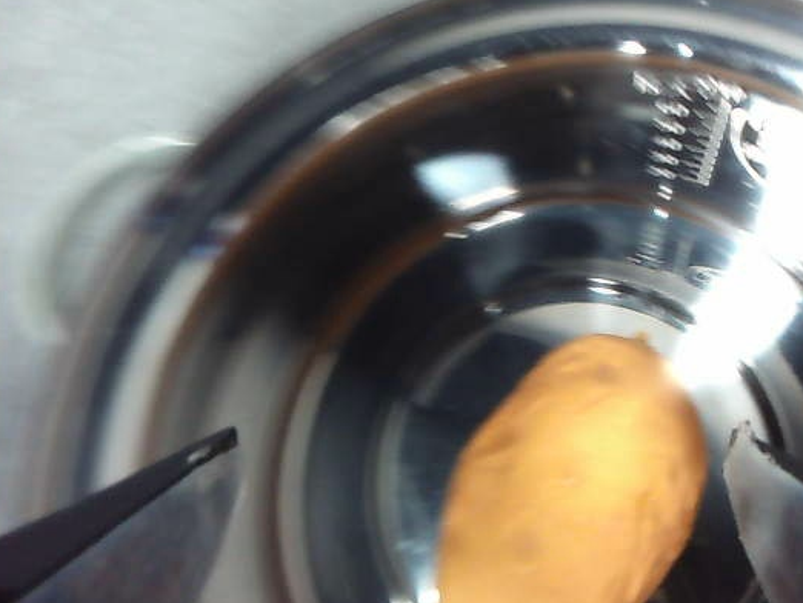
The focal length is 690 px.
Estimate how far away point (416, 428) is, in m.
0.250
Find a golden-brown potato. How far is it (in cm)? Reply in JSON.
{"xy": [576, 491], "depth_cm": 16.1}
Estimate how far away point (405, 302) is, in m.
0.246
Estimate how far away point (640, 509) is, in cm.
16.1
